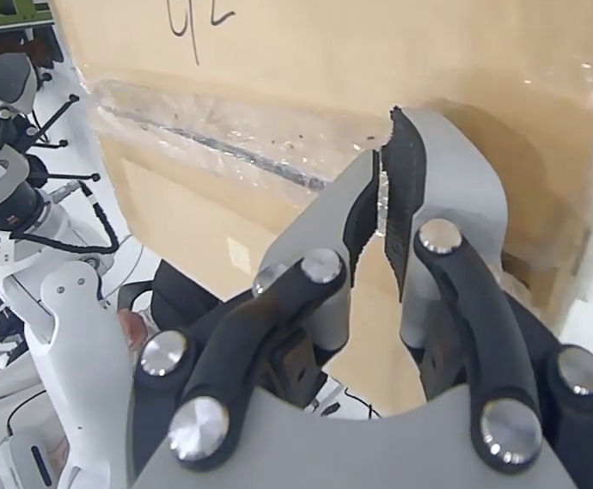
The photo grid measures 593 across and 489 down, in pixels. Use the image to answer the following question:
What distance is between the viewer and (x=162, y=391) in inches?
3.09

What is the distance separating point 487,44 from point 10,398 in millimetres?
1090

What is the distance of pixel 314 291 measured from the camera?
0.085 m

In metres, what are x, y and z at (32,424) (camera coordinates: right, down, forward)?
(-0.497, 0.333, 0.929)

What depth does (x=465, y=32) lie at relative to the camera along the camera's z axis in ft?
0.342

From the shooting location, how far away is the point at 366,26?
0.412 ft

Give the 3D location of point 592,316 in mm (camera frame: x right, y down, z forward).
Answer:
(214, 58, 286)

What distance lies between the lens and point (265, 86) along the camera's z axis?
17.4 centimetres

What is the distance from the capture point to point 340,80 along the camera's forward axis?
5.71 inches

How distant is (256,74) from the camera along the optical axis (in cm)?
17.4

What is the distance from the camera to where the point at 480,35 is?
10.2cm
